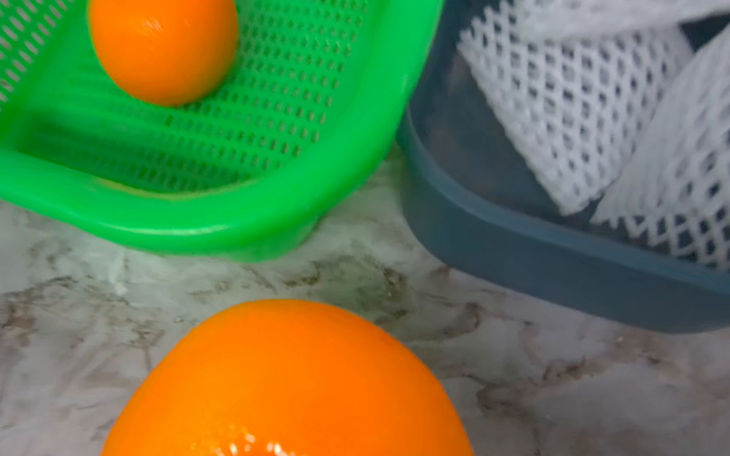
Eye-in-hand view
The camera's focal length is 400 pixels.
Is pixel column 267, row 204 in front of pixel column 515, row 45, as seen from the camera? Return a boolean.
true
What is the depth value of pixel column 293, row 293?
18.6 cm
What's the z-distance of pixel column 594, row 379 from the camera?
17.7 cm
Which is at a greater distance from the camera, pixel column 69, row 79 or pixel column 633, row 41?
pixel column 69, row 79
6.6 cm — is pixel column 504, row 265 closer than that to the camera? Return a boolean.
false
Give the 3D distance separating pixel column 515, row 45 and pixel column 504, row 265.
9.3 cm
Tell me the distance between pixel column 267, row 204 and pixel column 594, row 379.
15.4 cm
